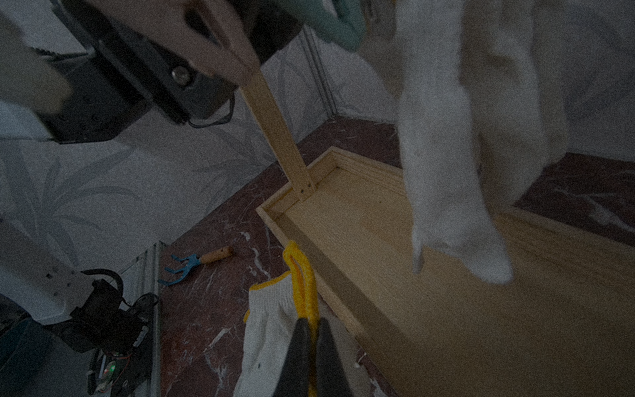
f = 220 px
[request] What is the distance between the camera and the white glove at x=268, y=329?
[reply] ~30.8 cm
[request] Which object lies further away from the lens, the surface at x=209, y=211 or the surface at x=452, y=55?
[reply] the surface at x=209, y=211
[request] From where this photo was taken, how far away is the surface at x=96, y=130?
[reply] ~18.8 cm
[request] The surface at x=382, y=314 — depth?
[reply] ~29.5 cm
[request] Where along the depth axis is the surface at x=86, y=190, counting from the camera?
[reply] ~58.4 cm
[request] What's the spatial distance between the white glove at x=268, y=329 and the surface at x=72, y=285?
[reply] ~32.7 cm
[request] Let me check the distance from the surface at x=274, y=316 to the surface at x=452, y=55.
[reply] ~32.4 cm
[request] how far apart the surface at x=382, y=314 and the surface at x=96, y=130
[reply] ~35.4 cm
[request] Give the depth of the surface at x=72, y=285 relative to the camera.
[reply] ~35.5 cm
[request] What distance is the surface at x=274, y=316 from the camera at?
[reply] ~31.4 cm
